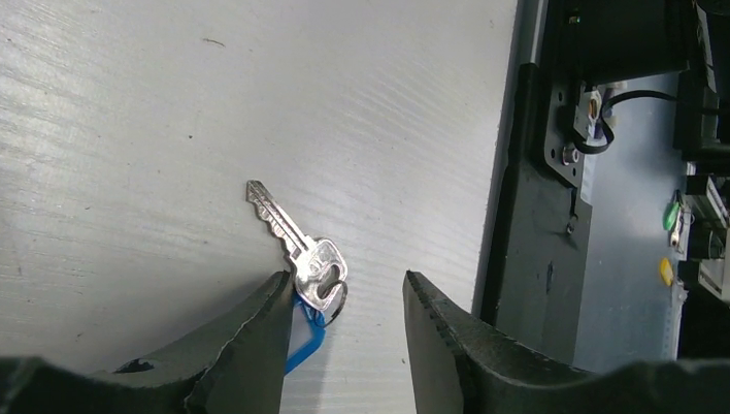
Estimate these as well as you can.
The spot at (297, 341) lies at roughly 15.2 centimeters from the camera.
The distance from the spot at (297, 341) to the spot at (399, 27) is 13.3 centimeters.
Of the spot at (84, 61) and the spot at (364, 155), the one nearer the lens is the spot at (84, 61).
A straight line from the spot at (543, 187) to the spot at (115, 229) would be 26.6 centimeters long.
In the real scene, the spot at (328, 112) and the spot at (84, 61) are separated by 7.8 centimeters, point to point.
Relative to the camera, the spot at (543, 187) sits at a depth of 30.3 centimeters.
The distance from the camera to the spot at (328, 112) is 16.3 centimeters.
The distance between the lens and the spot at (115, 229) is 11.1 centimeters.
